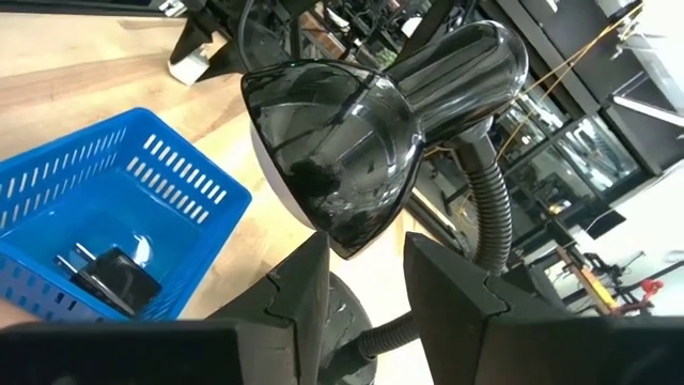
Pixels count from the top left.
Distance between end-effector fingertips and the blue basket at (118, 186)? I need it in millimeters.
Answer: around 248 mm
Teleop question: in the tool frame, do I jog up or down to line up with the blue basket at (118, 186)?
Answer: down
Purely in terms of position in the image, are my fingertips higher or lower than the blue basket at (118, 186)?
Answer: lower
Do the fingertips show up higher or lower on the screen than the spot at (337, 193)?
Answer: lower
